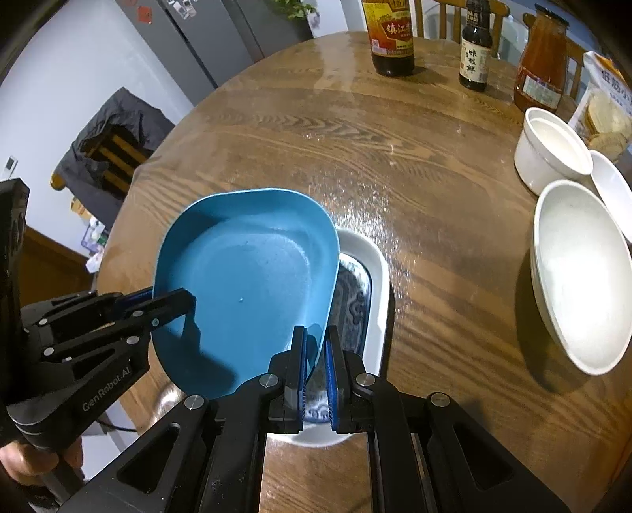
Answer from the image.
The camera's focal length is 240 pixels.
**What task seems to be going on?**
Picking up or stacking dishes

**is the camera less than 0.3 metres away from pixel [491, 395]
(Y/N)**
Y

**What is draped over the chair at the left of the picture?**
A dark jacket

**From the viewpoint of this shot, is pixel [368, 306] under 0.4 metres away? (Y/N)**
Y

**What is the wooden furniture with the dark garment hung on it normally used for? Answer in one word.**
Sitting

**How far back from the lens is the white patterned dish at [365, 276]?**
0.164 metres

**Which is closer to the camera if you compare pixel [484, 122] and pixel [189, 208]?**
pixel [189, 208]

